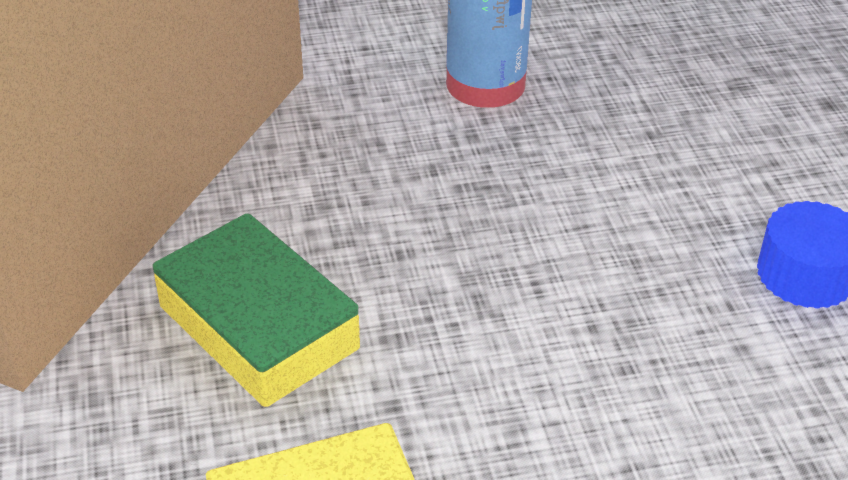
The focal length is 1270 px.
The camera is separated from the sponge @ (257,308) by 641 mm.
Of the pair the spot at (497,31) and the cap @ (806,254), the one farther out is the spot at (497,31).
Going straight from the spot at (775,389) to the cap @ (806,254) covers 79 mm.
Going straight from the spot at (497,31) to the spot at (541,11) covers 134 mm.
